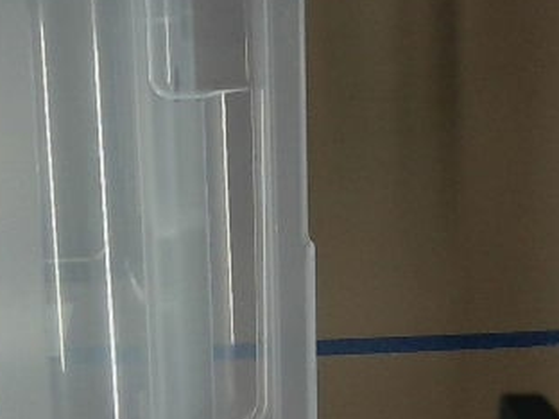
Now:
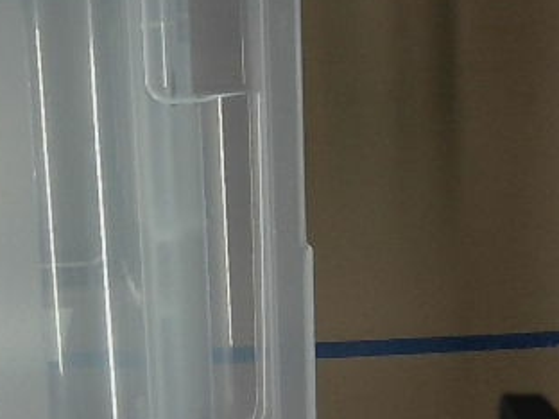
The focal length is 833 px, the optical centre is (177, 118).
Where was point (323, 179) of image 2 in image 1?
[325, 177]
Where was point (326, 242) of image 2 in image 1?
[328, 241]
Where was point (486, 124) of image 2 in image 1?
[488, 123]
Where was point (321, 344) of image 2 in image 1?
[322, 341]
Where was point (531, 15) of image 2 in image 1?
[533, 14]
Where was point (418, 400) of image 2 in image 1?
[418, 398]
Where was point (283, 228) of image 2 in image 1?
[286, 224]
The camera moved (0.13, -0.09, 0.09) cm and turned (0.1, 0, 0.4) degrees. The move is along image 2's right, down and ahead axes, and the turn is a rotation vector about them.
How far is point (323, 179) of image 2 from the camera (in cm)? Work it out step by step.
In image 1: (325, 177)
Lens distortion: small
Without the rotation = (325, 177) rotated by (-0.1, 0, -0.4) degrees = (325, 177)
Shift in x = 325 - 323 = 2 px, too small to triangulate
Depth by eye ≈ 48.6 cm
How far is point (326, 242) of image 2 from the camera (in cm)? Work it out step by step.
In image 1: (328, 241)
Lens distortion: small
Without the rotation = (328, 241) rotated by (-0.1, 0, -0.4) degrees = (329, 241)
Shift in x = 329 - 326 = 3 px, too small to triangulate
Depth by eye ≈ 49.2 cm
